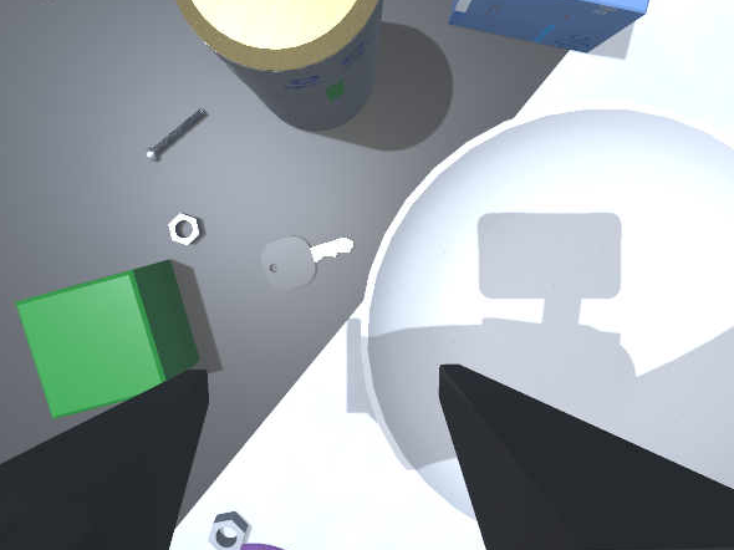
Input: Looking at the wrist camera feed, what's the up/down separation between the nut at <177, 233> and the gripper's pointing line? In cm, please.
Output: up 1.1 cm
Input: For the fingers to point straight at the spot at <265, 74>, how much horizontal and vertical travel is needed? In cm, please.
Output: left 1.4 cm; up 7.4 cm
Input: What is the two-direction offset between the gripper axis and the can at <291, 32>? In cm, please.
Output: left 0.7 cm; up 8.2 cm
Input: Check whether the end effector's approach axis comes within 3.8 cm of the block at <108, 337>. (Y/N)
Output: N
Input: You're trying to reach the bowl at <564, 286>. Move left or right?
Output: right
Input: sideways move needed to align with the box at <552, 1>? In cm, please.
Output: right 8.4 cm
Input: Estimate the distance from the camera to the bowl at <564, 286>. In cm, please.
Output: 27.5 cm
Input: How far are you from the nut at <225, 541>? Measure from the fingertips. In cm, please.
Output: 18.7 cm
